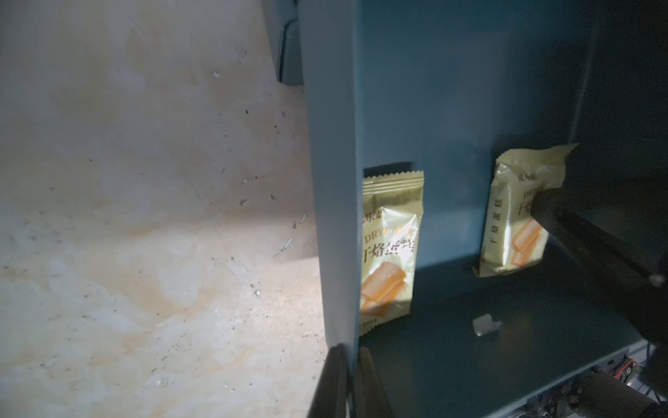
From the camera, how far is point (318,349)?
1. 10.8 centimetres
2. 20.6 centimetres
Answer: 2.
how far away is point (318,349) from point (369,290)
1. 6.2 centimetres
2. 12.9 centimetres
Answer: 2.
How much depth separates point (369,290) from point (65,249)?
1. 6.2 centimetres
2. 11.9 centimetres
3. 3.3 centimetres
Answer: 3.
